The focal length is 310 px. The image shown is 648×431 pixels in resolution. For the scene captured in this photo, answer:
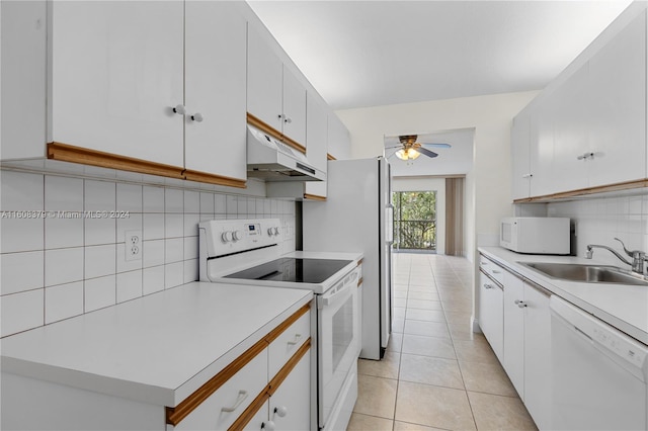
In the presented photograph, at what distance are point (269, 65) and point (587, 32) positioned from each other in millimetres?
2153

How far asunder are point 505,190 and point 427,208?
21.2 ft

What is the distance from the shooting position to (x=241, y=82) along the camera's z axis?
1.40m

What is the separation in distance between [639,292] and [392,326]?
2248mm

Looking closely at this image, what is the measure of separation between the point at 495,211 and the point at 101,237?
3.25m

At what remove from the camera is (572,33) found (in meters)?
2.09

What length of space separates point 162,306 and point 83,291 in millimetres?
243

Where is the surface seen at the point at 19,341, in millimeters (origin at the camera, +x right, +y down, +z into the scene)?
(-789, 327, 795)

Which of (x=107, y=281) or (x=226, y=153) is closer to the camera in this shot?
(x=107, y=281)

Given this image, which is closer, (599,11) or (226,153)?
(226,153)

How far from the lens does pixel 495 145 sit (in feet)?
10.3

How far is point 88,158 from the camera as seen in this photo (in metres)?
0.76

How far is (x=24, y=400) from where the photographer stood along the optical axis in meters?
0.71

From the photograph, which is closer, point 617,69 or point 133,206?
point 133,206

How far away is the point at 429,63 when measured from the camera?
98.8 inches

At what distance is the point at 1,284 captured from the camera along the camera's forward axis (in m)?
0.81

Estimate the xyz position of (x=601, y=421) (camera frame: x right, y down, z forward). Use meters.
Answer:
(0.96, 0.71, 1.06)

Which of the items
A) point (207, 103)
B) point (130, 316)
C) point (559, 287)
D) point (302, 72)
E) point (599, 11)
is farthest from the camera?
point (302, 72)

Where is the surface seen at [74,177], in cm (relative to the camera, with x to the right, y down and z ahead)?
(-81, -12, 100)

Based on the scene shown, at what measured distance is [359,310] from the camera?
2.41 metres

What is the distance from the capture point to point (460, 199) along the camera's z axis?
890cm

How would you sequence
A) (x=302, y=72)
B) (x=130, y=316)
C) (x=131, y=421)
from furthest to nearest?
(x=302, y=72)
(x=130, y=316)
(x=131, y=421)

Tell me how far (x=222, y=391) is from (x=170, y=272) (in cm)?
81
